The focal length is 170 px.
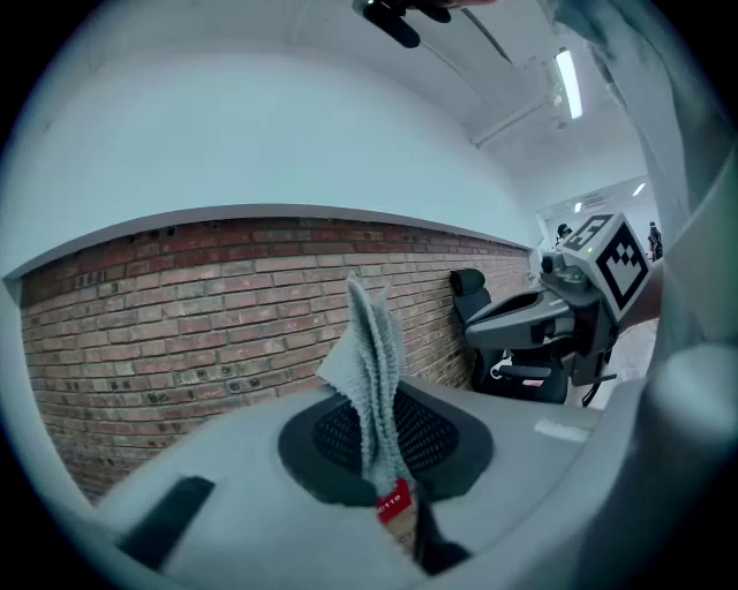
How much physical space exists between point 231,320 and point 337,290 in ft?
1.378

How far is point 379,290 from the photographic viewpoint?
83.2 cm

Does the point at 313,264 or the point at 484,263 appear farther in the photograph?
the point at 484,263

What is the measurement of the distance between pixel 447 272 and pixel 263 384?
119.3 cm

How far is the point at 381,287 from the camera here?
2.753 ft

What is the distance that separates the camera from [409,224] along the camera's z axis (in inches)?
35.95

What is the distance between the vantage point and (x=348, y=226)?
2.587 ft

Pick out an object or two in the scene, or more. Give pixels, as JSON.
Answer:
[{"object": "cloth", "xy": [373, 367]}]

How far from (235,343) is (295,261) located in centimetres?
38.0

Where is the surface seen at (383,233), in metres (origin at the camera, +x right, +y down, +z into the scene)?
(0.049, -0.314, 0.889)

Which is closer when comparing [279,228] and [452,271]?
[279,228]

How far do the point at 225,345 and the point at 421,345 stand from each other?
0.905 meters

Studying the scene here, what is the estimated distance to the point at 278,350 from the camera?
22.59 inches

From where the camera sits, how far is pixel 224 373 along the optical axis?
18.20 inches

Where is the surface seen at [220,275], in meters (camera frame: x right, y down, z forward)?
(-0.544, -0.060, 0.501)

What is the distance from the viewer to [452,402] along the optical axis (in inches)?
2.68

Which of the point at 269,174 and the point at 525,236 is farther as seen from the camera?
the point at 525,236

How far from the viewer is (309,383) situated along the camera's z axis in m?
0.612
